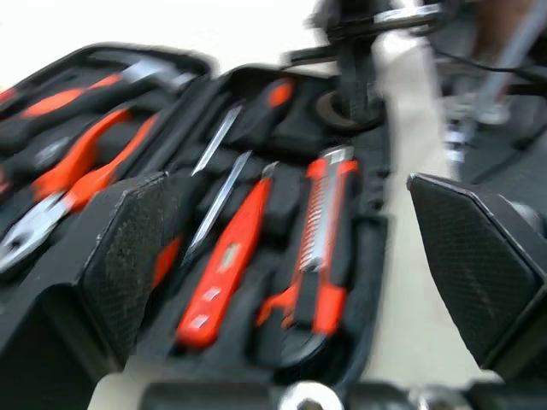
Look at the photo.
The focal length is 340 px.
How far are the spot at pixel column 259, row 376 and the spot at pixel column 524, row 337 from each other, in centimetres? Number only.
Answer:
11.0
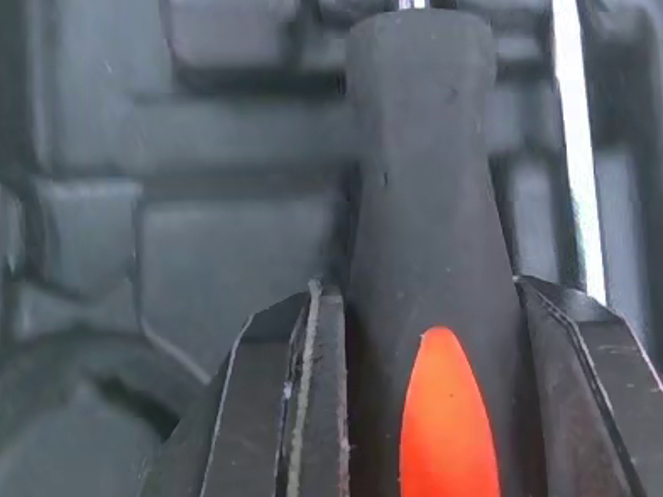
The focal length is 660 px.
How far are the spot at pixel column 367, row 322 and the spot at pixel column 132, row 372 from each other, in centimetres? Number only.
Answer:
4.2
